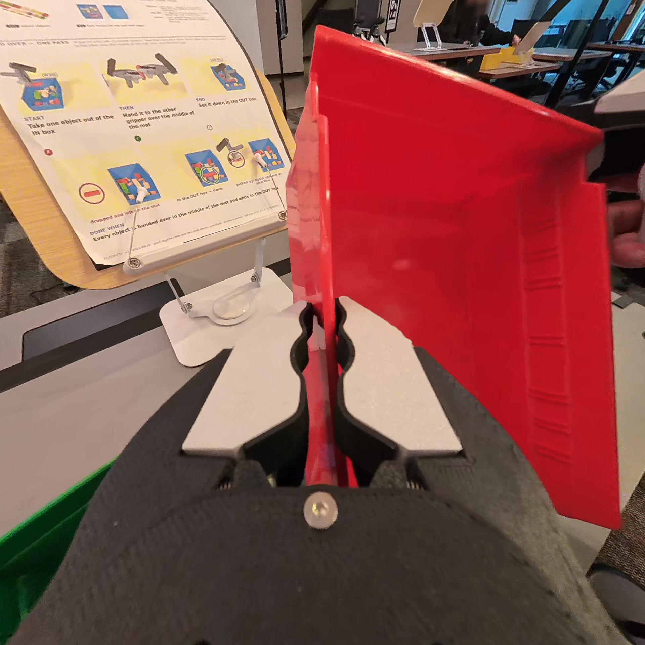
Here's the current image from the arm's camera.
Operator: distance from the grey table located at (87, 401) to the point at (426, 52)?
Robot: 268.8 cm
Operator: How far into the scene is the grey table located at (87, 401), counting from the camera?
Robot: 38.2 cm
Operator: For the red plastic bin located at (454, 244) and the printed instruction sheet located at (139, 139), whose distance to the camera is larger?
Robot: The printed instruction sheet
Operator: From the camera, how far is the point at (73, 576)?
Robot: 4.5 cm
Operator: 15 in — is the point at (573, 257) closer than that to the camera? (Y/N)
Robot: Y
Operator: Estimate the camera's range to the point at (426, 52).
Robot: 187.0 cm
